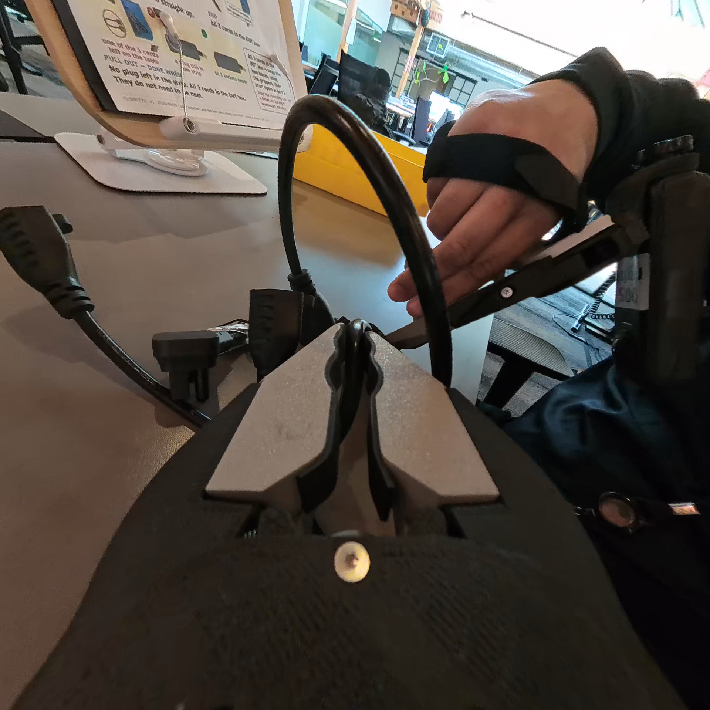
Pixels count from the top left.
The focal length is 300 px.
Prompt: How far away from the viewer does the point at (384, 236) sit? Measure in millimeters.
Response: About 519 mm.

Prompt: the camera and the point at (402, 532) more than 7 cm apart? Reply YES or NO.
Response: YES.

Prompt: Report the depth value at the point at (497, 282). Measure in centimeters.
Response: About 16.8 cm.

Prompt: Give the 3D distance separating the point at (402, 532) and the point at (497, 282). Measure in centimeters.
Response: About 14.9 cm.

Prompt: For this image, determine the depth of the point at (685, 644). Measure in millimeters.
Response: About 216 mm.

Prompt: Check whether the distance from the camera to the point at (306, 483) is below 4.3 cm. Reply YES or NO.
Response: NO.

